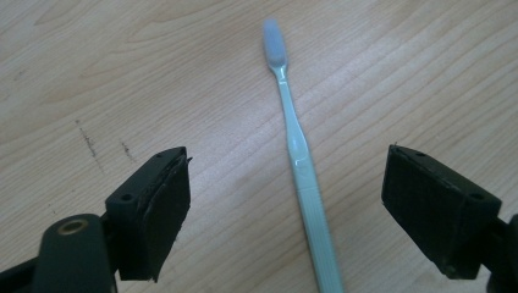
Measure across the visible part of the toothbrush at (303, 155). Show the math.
Real size ≈ 1.3 cm
Edges: (289, 159), (311, 154)
Size in the image = sqrt((311 - 289)^2 + (159 - 154)^2) = 23 px
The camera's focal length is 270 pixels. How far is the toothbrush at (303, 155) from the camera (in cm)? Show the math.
Distance = focal length * real size / size in the image = 270 * 1.3 / 23 = 15.3 cm
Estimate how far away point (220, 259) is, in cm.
15.8
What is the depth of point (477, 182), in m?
0.147
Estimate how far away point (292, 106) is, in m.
0.161
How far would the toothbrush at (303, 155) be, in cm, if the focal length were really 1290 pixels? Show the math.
Distance = focal length * real size / size in the image = 1290 * 1.3 / 23 = 72.9 cm
